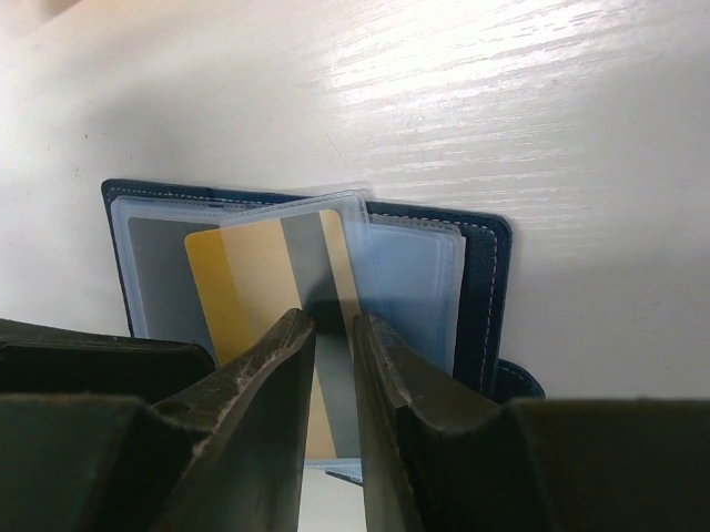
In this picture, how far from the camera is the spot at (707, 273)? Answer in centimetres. 11.1 centimetres
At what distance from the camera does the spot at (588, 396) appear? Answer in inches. 5.3 inches
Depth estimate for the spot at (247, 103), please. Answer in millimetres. 153 millimetres
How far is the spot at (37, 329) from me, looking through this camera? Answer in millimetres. 149 millimetres
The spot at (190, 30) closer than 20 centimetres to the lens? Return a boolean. True
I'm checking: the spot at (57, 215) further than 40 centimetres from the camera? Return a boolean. False
